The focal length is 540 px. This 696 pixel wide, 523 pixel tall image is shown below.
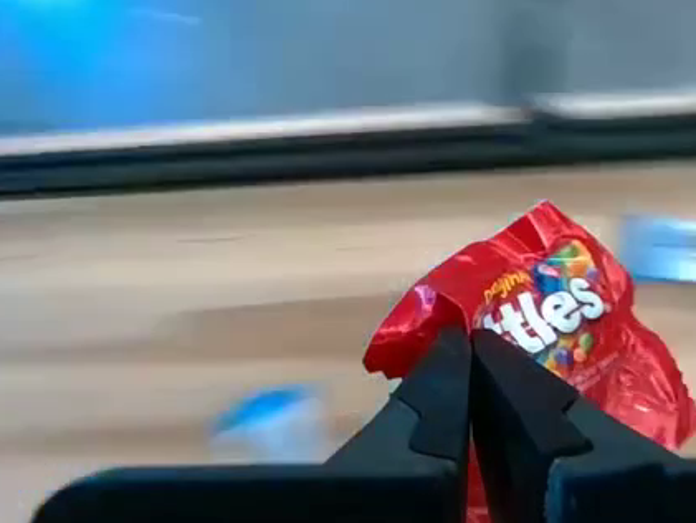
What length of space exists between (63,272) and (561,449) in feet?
1.040

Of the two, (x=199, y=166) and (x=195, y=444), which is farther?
(x=199, y=166)

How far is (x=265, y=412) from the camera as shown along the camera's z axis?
0.859 feet

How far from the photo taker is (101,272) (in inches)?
12.32

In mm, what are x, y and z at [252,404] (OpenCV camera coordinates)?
(-45, 68, 265)

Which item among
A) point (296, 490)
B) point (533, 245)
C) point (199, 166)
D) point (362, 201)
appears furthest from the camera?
point (199, 166)

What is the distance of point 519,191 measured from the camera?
0.873ft

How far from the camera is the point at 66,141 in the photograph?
1.103 feet

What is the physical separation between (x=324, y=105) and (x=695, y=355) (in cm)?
23.8

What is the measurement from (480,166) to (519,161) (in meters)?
0.021

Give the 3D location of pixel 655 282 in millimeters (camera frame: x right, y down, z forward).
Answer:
(144, 10, 234)

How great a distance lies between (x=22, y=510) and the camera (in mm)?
277

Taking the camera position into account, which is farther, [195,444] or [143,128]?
[143,128]

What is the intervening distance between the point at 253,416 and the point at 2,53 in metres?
0.323

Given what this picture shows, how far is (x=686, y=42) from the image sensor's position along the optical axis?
276 millimetres

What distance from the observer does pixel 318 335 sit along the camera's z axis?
26.9cm

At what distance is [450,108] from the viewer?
281 mm
